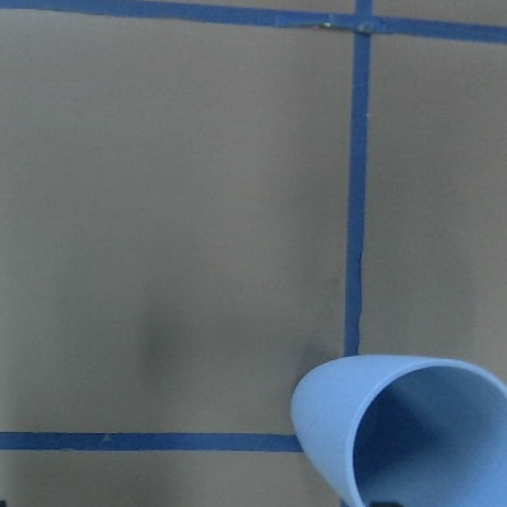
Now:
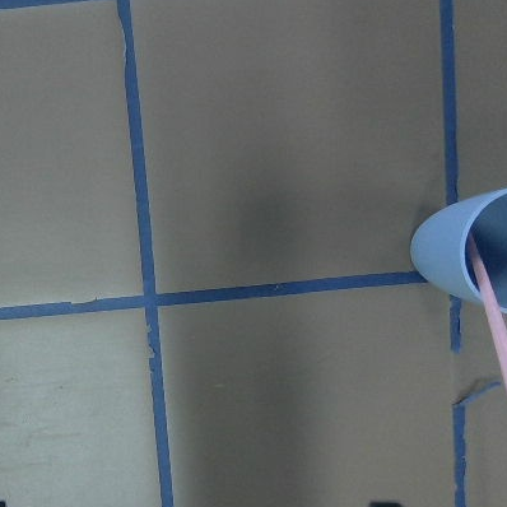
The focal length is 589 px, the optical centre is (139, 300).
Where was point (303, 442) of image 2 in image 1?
out of view
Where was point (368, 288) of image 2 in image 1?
[231, 452]
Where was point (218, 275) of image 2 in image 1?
[23, 414]
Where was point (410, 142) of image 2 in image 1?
[302, 260]
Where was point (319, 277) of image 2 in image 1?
[165, 429]
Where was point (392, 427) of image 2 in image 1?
out of view
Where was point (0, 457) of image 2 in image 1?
out of view
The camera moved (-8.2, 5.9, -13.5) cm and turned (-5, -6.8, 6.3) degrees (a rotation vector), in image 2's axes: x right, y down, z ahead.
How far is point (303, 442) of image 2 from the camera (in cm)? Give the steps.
Same point in image 1: out of view, so can't triangulate
Depth by eye: about 48.1 cm
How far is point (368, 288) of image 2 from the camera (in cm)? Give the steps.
Same point in image 1: (231, 452)
Lens distortion: small
Without the rotation = (231, 452) rotated by (5, 6.8, -6.3) degrees = (316, 387)
Shift in y = 387 - 288 = 99 px
Pixels from centre = 387 - 300 = 87 px
Depth = (focal length * move down - pixels from centre * move ahead) / shift = (589 * 5.9 - 87 * (-13.5)) / 99 = (3475.1 - (-1174.5)) / 99 = 4649.6 / 99 = 47.0 cm
